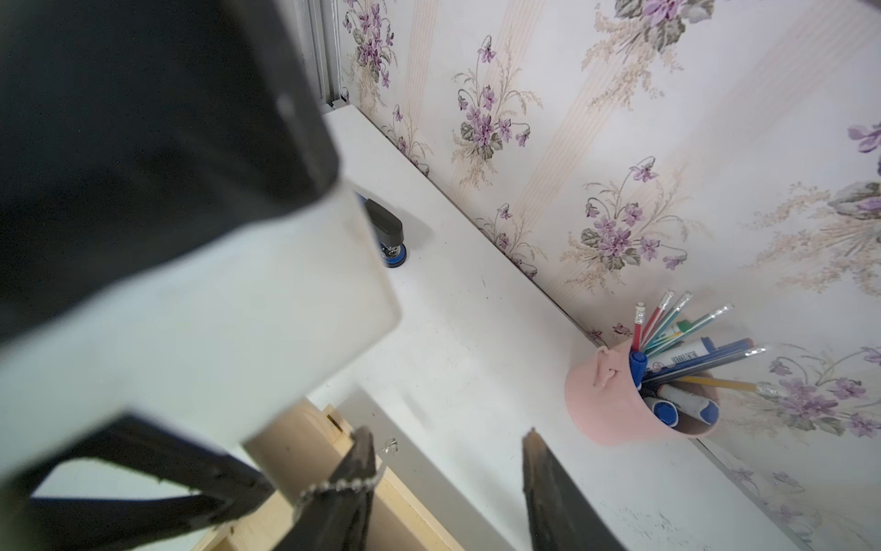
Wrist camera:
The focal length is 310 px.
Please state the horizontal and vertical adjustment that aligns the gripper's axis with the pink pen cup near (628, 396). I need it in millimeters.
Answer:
Right by 169 mm, down by 133 mm
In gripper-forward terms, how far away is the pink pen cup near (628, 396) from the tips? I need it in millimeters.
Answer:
146 mm
